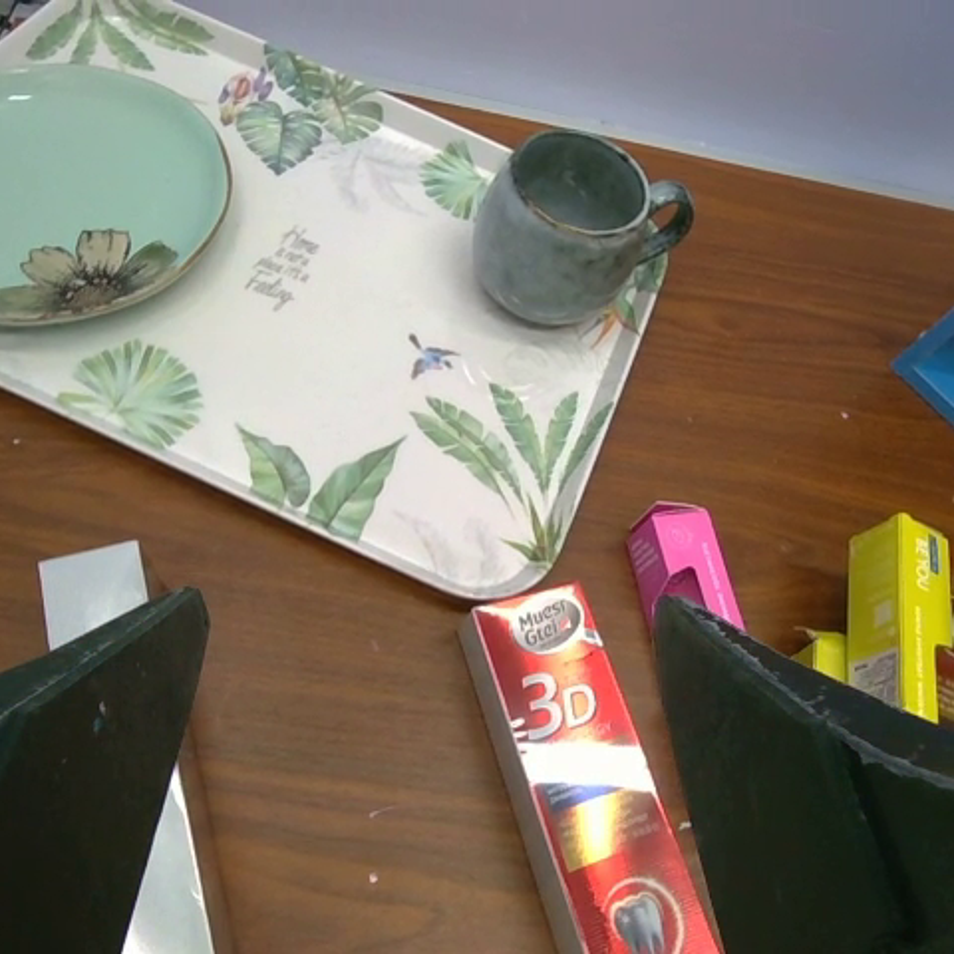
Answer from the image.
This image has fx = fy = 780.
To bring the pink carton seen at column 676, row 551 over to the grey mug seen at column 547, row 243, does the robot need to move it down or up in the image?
up
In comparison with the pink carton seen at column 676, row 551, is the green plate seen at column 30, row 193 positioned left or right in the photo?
left
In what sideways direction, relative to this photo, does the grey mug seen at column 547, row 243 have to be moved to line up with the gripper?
left
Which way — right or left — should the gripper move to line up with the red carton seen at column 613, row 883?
right
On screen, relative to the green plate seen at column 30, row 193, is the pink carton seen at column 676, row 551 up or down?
down
